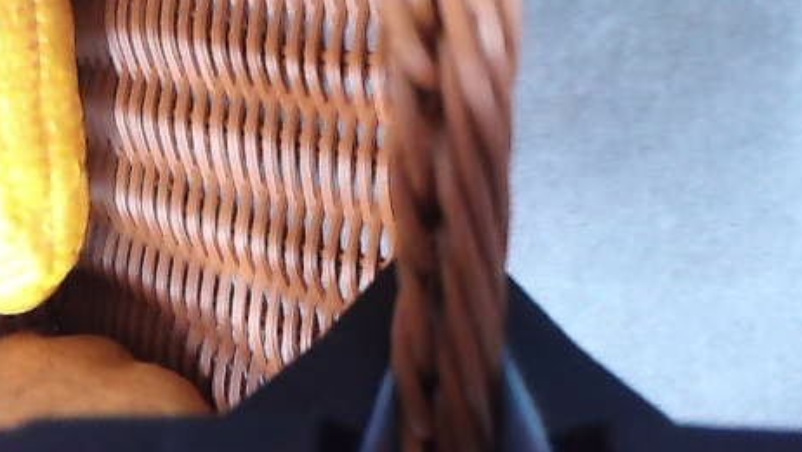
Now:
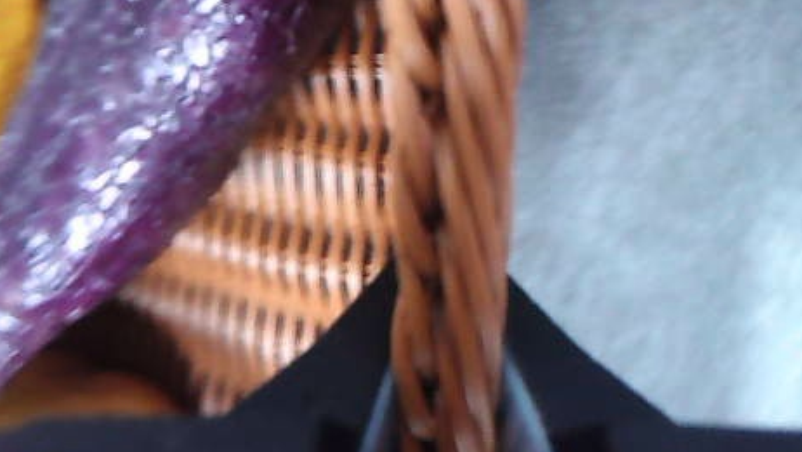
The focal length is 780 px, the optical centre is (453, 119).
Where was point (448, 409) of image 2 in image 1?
moved
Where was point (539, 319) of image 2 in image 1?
on the gripper
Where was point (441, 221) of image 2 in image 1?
moved
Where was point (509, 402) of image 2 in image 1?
on the gripper
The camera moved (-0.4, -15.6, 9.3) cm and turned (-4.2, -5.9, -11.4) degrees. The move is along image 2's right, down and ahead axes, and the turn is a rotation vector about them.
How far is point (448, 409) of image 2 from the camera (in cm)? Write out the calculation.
In image 1: it moved, so can't triangulate
Estimated depth ≈ 9.2 cm
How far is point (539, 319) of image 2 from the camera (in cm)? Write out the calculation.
In image 1: it moves with the camera, so can't triangulate
Estimated depth ≈ 10.5 cm
